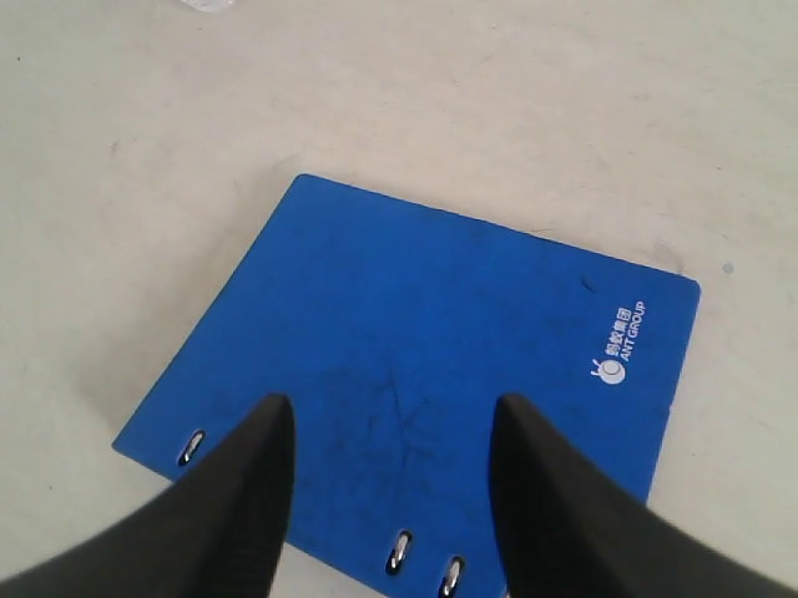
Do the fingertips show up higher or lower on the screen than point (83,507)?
Higher
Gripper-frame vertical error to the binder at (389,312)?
3.5 cm down
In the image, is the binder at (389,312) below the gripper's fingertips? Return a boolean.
False
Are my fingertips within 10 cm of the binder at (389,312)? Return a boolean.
False
